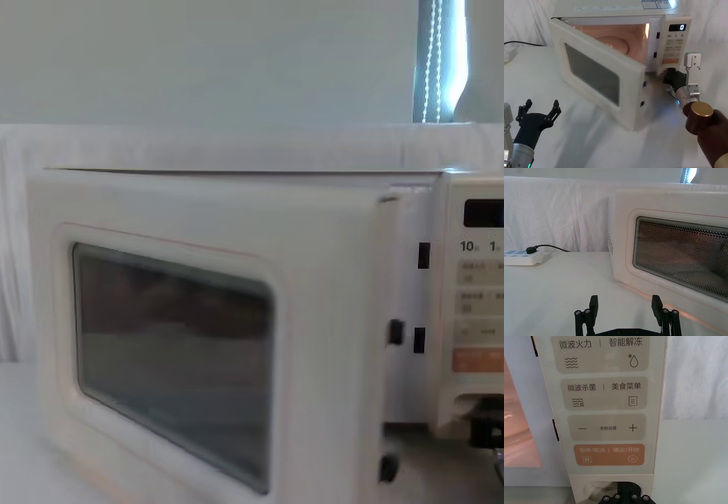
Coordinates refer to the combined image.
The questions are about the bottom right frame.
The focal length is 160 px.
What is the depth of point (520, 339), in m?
0.096
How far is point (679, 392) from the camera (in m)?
0.424
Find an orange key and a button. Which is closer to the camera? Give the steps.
Orange key: pixel (609, 454), depth ~ 13.5 cm
Button: pixel (593, 490), depth ~ 15.9 cm
Comparison: 13.5 < 15.9
Closer to the camera: orange key
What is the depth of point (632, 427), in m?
0.122
